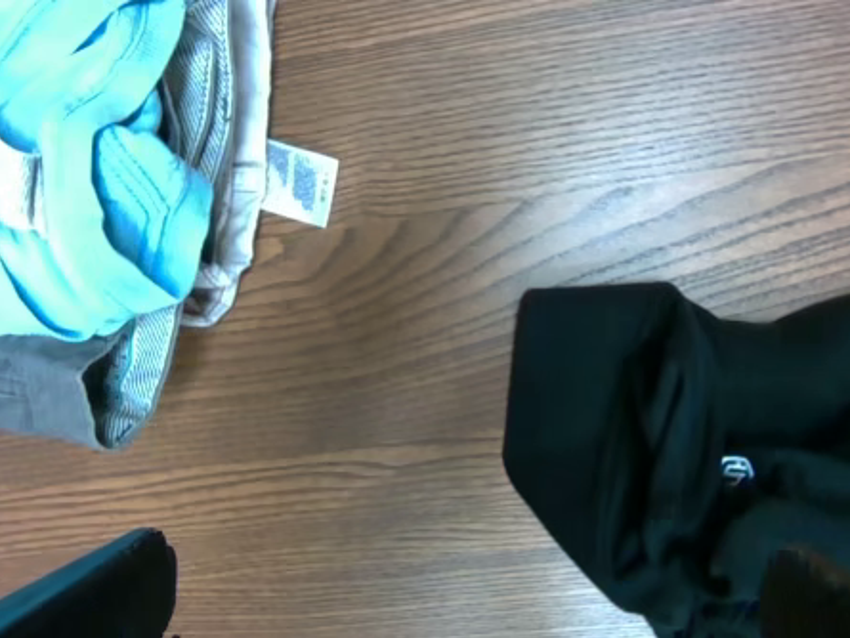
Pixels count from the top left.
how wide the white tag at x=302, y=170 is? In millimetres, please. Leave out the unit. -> 35
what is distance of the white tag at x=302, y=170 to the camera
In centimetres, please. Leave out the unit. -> 32.3
